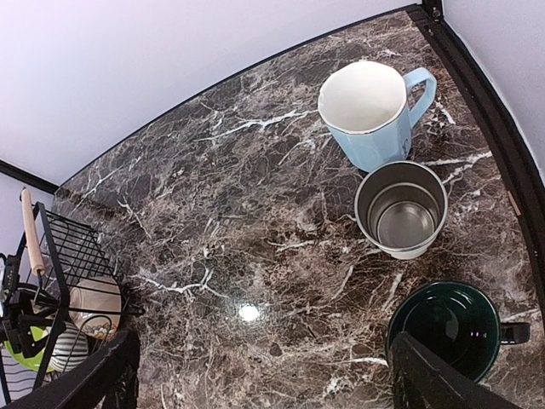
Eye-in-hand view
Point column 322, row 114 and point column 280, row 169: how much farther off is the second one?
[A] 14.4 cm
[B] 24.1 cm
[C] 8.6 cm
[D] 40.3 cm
A
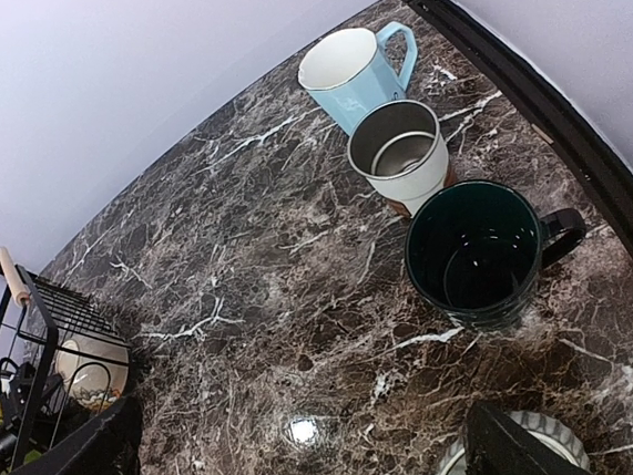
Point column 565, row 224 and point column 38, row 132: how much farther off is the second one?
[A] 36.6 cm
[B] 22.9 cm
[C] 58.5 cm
A
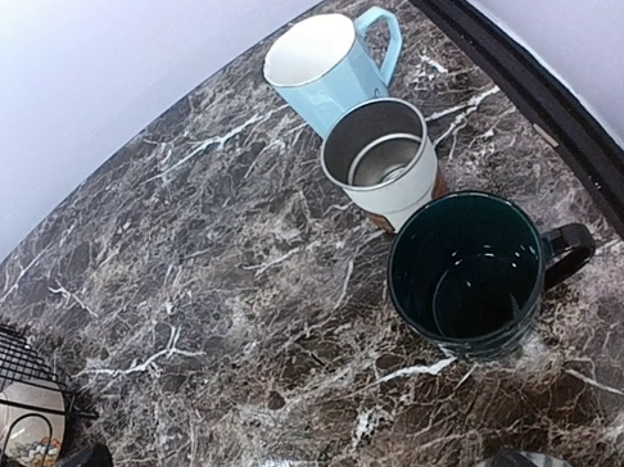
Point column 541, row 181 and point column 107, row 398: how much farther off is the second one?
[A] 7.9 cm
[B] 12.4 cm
B
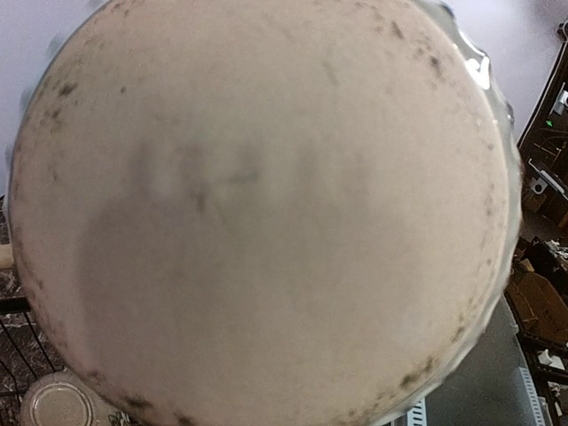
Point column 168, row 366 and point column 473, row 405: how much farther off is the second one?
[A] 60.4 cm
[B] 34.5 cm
B
